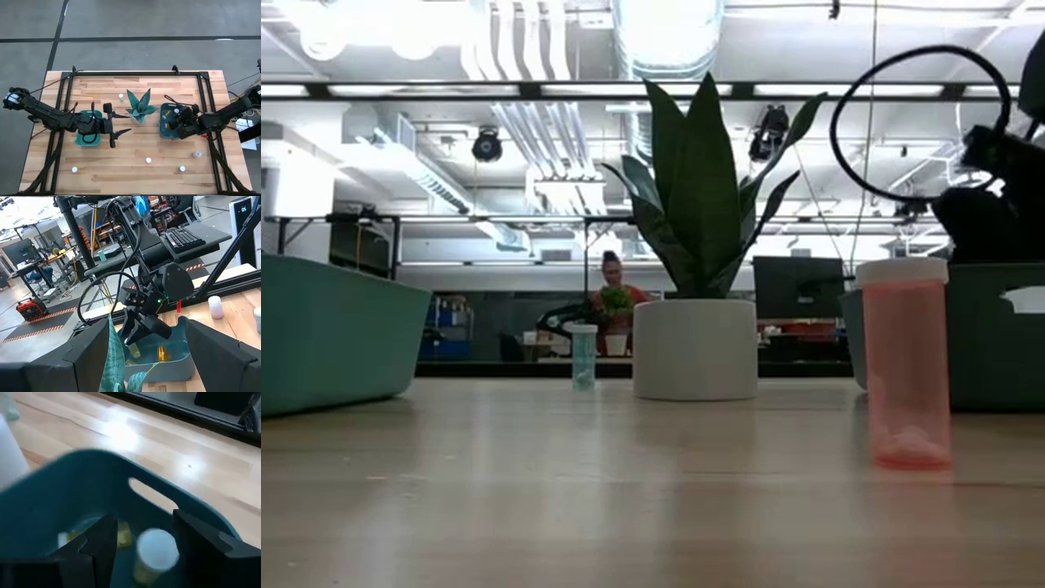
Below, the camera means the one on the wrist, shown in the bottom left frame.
What's the camera's distance to the white cap near <156, 551> in inches? roughly 4.6 inches
If you measured straight from the white cap near <156, 551> to the point at <143, 485> with a ruler, what would you get in inches? roughly 4.8 inches
If you measured from the camera, would the point at <99, 499> or the point at <258, 507> be closer? the point at <99, 499>
What depth would a depth sensor at the camera report for the point at <102, 512> in inches? roughly 7.4 inches
Can you tell how far the point at <185, 465> is from the camera in inches? roughly 10.4 inches
Which lies at a shorter distance from the camera: the point at <37, 411> or the point at <143, 485>? the point at <143, 485>
What's the camera depth reading for the point at <29, 453> in inches? roughly 10.9 inches
